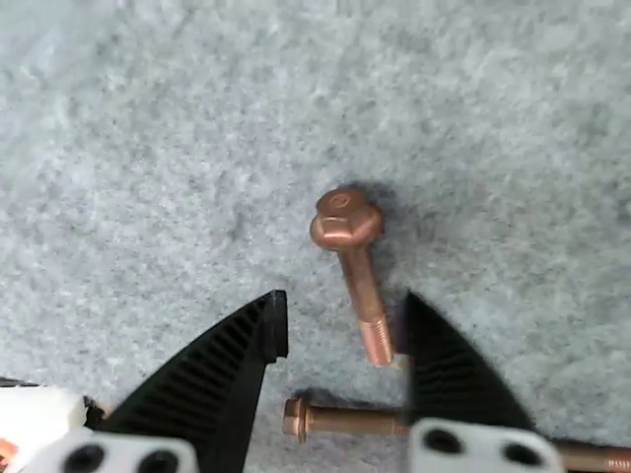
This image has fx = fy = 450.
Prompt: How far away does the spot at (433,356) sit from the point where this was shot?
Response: That's 0.100 m.

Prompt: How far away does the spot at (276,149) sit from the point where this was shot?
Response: That's 0.123 m.

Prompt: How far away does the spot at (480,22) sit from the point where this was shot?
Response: That's 0.097 m.

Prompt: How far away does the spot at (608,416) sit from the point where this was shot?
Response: That's 0.174 m.

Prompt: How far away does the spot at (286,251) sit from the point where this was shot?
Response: That's 0.146 m.

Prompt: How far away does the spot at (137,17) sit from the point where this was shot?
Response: That's 0.106 m.

